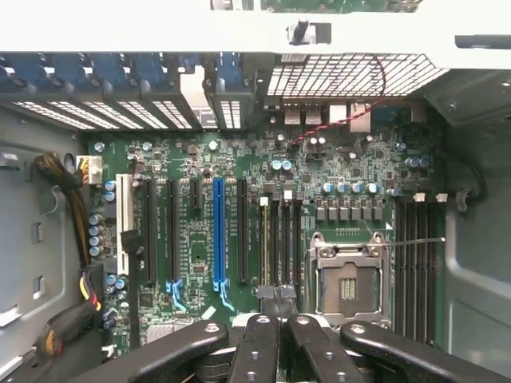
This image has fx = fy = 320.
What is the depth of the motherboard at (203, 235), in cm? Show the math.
True size ≈ 27.3 cm
Opposite edges: (91, 246), (395, 218)
Size in pixels = sqrt((395 - 91)^2 + (246 - 218)^2) = 305 px
Distance = focal length * true size / size in pixels = 320 * 27.3 / 305 = 28.6 cm
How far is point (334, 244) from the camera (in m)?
0.281
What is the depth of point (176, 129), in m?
0.270
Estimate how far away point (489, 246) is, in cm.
24.5
